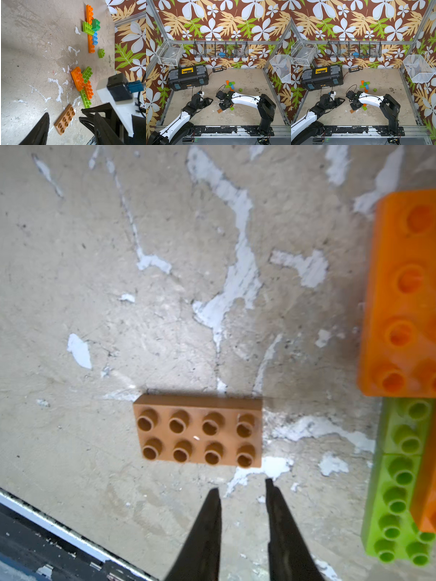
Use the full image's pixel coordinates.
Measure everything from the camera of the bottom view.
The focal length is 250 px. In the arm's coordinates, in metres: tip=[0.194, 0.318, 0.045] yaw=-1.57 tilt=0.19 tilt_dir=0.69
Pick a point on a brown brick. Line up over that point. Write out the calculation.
Brown brick: pixel (198, 433)
Where the gripper would land: (249, 456)
Offset right in the picture ≈ -0.026 m
Offset up in the picture ≈ 0.009 m
Picture right, in the arm's axes = (cos(yaw), sin(yaw)) = (cos(-1.57), sin(-1.57)) = (0.001, -1.000)
Picture up, in the arm's axes = (-sin(yaw), cos(yaw)) = (1.000, 0.001)
Move = offset right * picture right + offset up * picture up = -0.026 * (0.001, -1.000) + 0.009 * (1.000, 0.001) = (0.009, 0.026) m
Goal = tip + move = (0.194, 0.318) + (0.009, 0.026) = (0.203, 0.344) m
Distance to move = sqrt(0.009^2 + 0.026^2) = 0.028 m
Lined up already (within 0.02 m)? 0.028 >= 0.02, so no
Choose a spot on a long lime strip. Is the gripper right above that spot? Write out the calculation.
Long lime strip: pixel (396, 485)
Where the gripper would land: (249, 456)
Offset right in the picture ≈ 0.068 m
Offset up in the picture ≈ -0.006 m
Picture right, in the arm's axes = (cos(yaw), sin(yaw)) = (cos(-1.57), sin(-1.57)) = (0.001, -1.000)
Picture up, in the arm's axes = (-sin(yaw), cos(yaw)) = (1.000, 0.001)
Move = offset right * picture right + offset up * picture up = 0.068 * (0.001, -1.000) + (-0.006) * (1.000, 0.001) = (-0.006, -0.068) m
Goal = tip + move = (0.194, 0.318) + (-0.006, -0.068) = (0.188, 0.250) m
Distance to move = sqrt((-0.006)^2 + (-0.068)^2) = 0.068 m
Lined up (within 0.02 m)? 0.068 >= 0.02, so no
